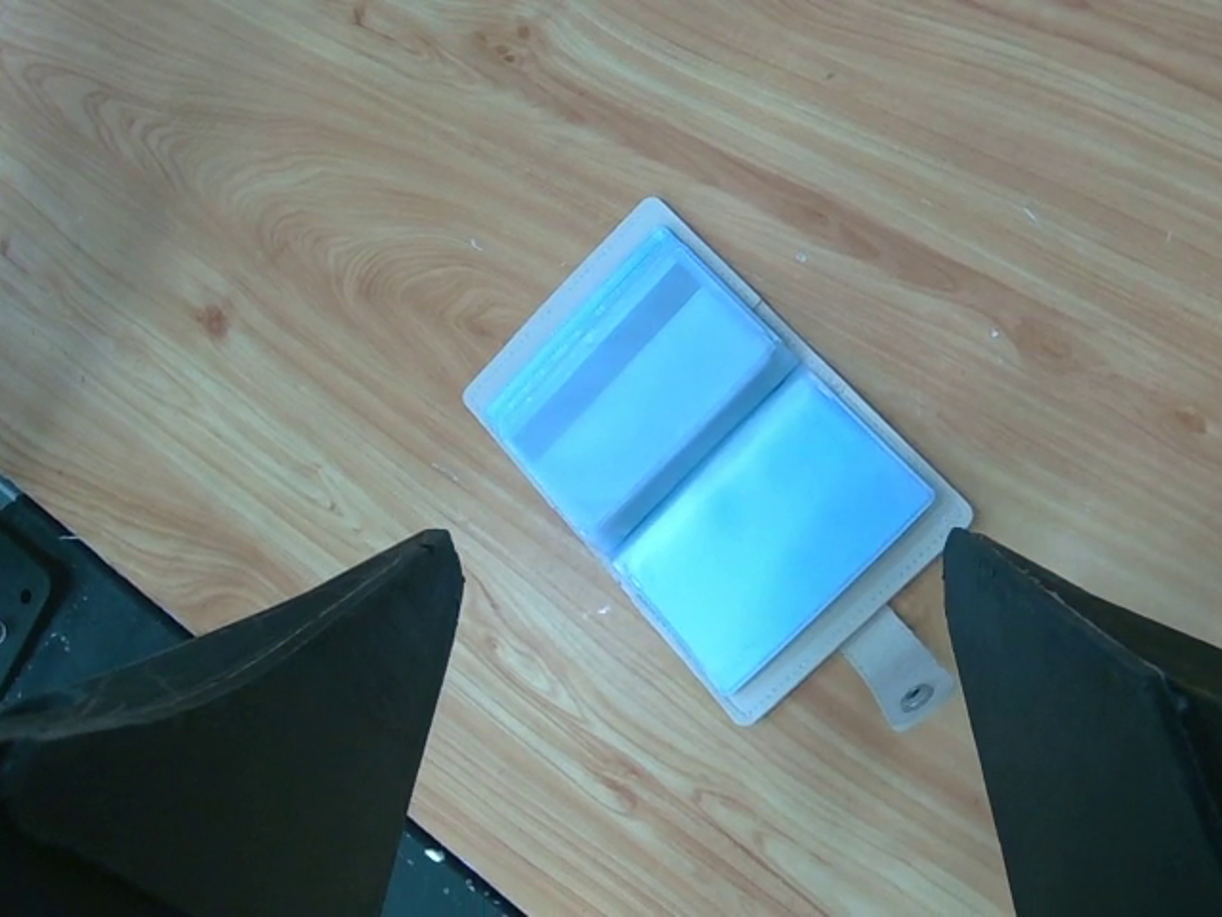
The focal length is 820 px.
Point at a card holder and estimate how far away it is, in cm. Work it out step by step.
Position in the image: (760, 511)
Edge pixels: (545, 305), (939, 700)
Size in pixels = sqrt((939 - 545)^2 + (700 - 305)^2) = 558 px
Physical size: about 19.2 cm
Depth = focal length * physical size / size in pixels = 820 * 19.2 / 558 = 28.2 cm
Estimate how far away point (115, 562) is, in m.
0.353
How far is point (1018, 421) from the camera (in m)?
0.261
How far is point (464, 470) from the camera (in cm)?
31.1
